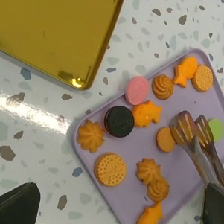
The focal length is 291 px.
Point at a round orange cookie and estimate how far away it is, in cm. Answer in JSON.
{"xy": [166, 139], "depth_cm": 47.9}
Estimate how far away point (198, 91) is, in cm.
53.1
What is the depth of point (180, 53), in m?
0.512
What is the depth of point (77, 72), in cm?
40.0
